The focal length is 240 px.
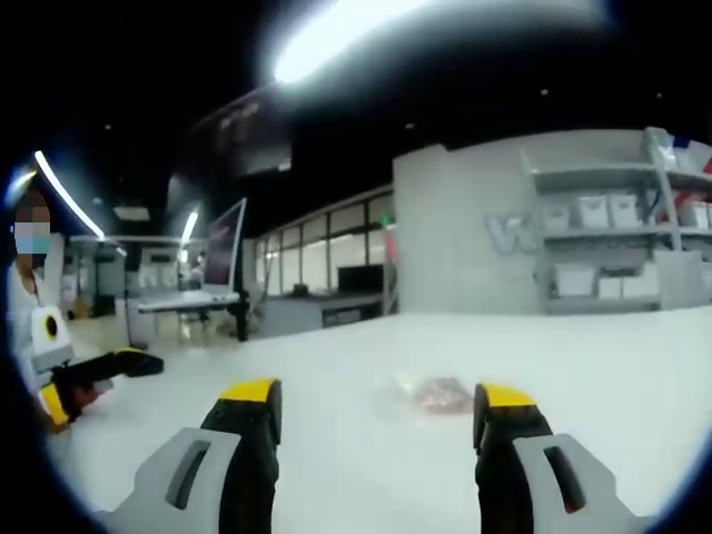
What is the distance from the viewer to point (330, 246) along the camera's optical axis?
445.3cm

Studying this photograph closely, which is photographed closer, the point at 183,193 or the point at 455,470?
the point at 455,470

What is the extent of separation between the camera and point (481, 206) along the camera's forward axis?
253.3 cm

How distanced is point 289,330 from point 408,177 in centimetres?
245.6

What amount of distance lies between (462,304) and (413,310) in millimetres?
635

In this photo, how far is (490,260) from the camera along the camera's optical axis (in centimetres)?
249.8

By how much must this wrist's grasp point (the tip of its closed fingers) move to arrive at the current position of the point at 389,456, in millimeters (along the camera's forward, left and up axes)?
(45, -6, -113)

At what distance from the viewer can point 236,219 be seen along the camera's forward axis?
528 mm

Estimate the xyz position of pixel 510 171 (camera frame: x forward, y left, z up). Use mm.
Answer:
(2286, -1670, 1263)

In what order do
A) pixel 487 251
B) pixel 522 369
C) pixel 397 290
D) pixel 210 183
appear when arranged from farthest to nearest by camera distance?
pixel 397 290 → pixel 487 251 → pixel 210 183 → pixel 522 369

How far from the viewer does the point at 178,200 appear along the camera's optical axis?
1.928ft

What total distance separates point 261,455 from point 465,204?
2.999 meters

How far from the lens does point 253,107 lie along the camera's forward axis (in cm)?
51.1

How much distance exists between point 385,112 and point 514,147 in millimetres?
1636

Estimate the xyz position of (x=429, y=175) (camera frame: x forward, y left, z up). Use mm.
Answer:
(2832, -768, 1331)

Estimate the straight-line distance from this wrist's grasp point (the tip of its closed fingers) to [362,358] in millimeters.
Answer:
380

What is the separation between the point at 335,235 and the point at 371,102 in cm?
265.8

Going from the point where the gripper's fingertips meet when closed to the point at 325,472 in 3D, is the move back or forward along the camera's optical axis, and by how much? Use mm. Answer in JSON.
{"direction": "forward", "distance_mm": 22}

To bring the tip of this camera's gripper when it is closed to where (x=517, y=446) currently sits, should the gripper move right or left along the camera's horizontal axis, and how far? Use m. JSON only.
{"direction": "right", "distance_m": 0.035}

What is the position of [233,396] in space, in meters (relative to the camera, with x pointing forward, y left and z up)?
(0.079, 0.059, -0.051)

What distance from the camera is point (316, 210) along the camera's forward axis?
14.655 ft

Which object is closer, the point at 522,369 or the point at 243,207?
the point at 522,369

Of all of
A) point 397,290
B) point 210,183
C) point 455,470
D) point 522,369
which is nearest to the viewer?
point 455,470

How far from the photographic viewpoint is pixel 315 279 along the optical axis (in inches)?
182.88

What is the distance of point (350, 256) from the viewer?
4219mm

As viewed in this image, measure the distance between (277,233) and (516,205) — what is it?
4.903 metres

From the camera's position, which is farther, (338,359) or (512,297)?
(512,297)
